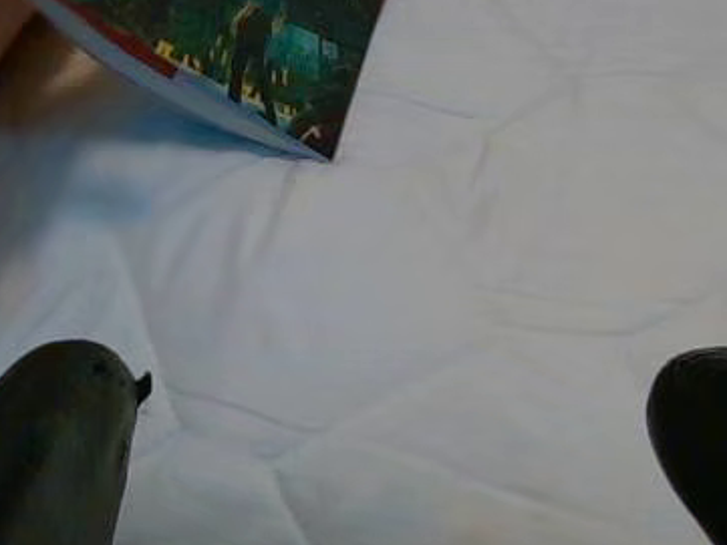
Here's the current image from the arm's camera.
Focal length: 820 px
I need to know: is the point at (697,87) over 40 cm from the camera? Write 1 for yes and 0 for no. 0
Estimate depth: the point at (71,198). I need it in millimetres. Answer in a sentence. Relative to the camera, the point at (71,198) sits at a depth of 318 mm.
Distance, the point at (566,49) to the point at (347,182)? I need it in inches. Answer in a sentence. In the real scene, the point at (566,49) and the point at (347,182) are separated by 4.5 in, point to point.
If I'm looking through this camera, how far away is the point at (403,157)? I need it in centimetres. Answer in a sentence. From the lens, the point at (403,157) is about 31.1 cm away.
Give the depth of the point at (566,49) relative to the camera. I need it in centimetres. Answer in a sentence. The z-distance from the camera to the point at (566,49) is 34.3 cm.
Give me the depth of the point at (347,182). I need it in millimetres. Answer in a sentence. In camera coordinates, the point at (347,182) has a depth of 305 mm.
